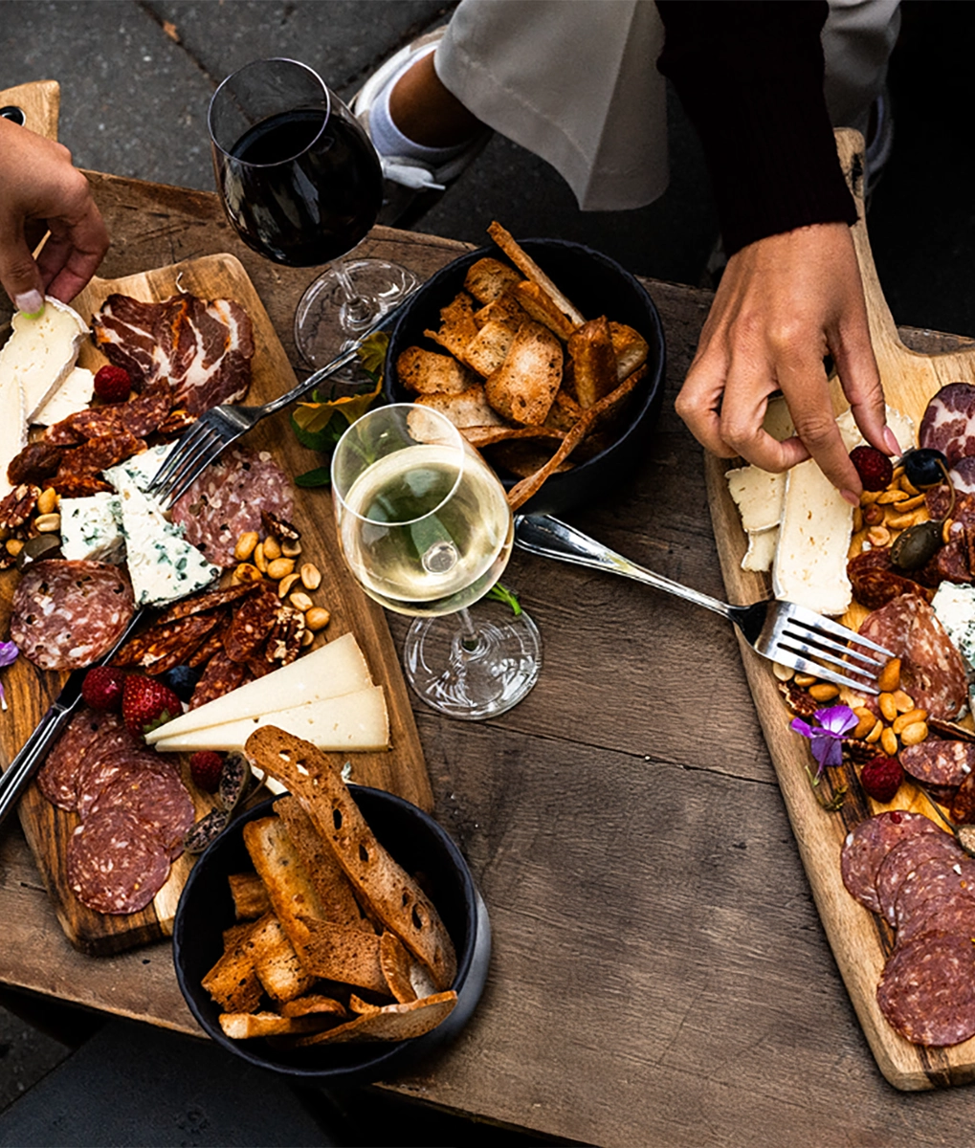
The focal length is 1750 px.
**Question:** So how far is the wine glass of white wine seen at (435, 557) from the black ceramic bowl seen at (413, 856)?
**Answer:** 164 millimeters

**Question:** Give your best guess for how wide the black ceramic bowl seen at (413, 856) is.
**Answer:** 150 millimeters

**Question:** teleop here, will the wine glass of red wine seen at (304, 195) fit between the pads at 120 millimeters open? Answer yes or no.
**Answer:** yes

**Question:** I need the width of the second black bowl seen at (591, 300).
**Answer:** 143 millimeters

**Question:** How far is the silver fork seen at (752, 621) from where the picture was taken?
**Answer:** 911 millimeters

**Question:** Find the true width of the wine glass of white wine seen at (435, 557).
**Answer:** 74 millimeters

